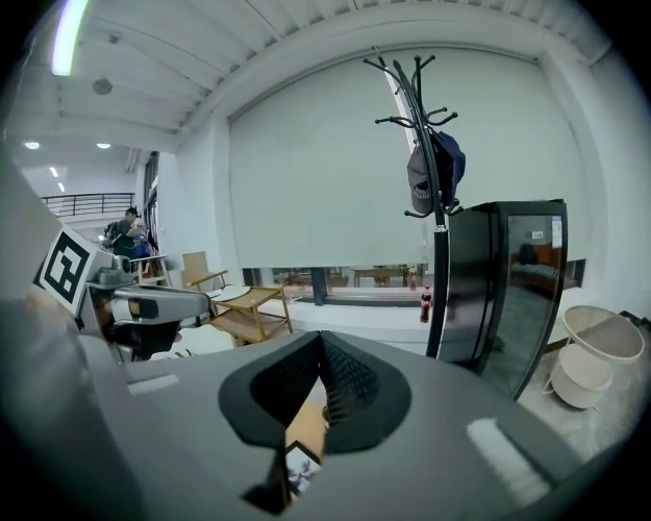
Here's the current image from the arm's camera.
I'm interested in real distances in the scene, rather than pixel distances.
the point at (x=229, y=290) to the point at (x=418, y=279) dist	140cm.
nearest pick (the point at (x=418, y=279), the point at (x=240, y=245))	The point at (x=418, y=279).
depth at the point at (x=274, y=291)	97cm.
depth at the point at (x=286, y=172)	116cm.
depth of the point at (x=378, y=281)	122cm.
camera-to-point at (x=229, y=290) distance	103cm.
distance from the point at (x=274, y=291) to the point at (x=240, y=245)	85cm.
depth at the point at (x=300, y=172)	112cm.
